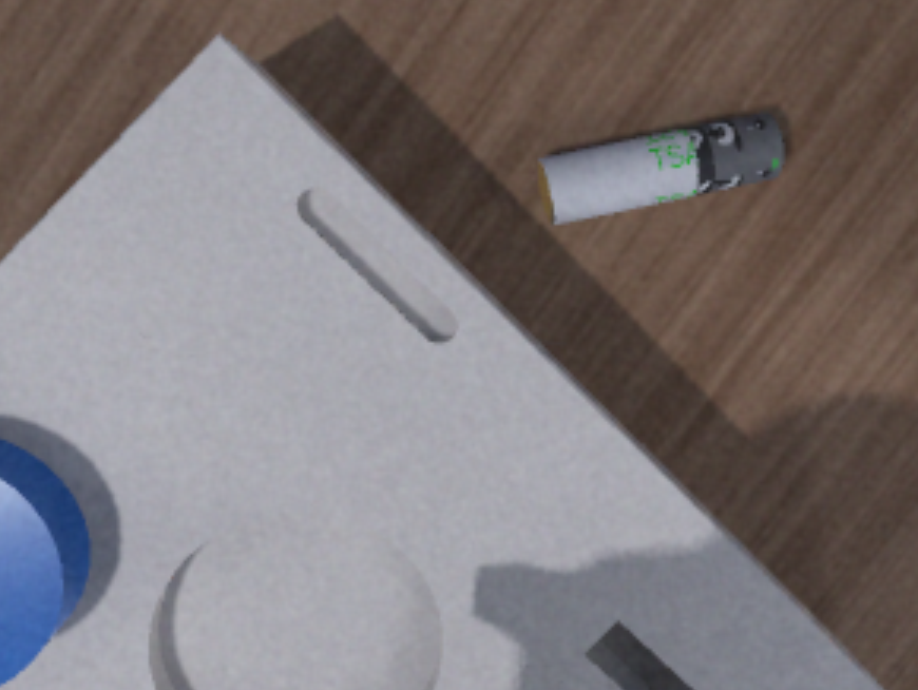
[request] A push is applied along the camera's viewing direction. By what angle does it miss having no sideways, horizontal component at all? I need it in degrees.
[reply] about 11 degrees
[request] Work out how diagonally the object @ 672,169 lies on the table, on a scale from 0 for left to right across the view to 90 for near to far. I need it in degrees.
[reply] about 12 degrees
